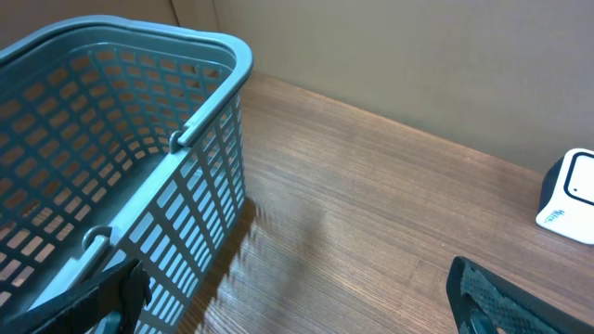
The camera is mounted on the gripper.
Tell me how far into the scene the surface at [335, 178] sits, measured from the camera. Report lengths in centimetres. The camera is 57.3 centimetres from the surface at [335, 178].
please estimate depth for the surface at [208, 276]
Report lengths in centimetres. It's about 46.0 centimetres away.
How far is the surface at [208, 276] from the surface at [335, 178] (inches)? About 11.0 inches, straight-line.
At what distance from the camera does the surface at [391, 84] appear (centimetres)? That's 63.0 centimetres.
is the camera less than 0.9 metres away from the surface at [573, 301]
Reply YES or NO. YES
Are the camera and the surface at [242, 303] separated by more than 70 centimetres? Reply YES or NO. NO
